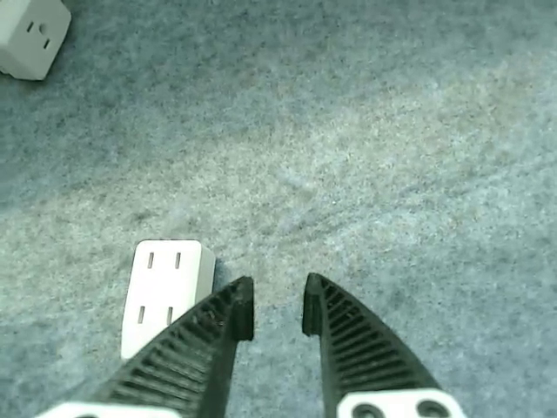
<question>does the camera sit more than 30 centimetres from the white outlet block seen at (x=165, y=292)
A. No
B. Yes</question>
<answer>A</answer>
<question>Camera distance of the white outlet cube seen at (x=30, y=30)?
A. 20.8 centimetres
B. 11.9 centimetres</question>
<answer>A</answer>
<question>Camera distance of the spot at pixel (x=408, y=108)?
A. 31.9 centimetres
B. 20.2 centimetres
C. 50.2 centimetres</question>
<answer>B</answer>
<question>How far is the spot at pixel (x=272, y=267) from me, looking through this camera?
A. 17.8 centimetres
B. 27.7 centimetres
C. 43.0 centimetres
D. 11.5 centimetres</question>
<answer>A</answer>
